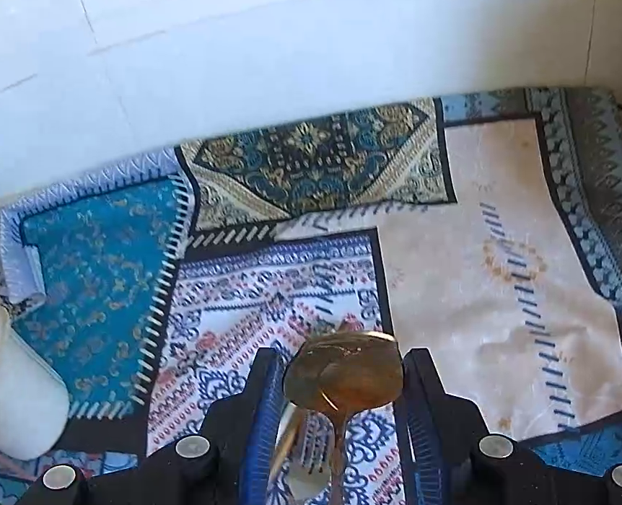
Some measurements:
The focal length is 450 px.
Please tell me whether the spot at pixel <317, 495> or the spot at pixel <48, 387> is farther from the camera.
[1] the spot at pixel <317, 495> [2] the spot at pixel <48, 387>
2

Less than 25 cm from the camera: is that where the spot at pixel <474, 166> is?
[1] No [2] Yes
1

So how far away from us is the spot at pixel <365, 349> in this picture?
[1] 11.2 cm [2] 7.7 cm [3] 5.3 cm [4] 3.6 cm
1

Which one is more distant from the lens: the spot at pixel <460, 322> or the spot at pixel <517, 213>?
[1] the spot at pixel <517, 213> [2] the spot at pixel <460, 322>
1

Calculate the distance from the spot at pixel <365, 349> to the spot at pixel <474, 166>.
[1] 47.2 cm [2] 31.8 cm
2

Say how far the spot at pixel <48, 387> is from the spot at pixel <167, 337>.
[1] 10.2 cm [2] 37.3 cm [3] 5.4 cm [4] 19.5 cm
1

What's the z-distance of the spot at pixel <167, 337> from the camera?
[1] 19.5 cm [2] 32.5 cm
2

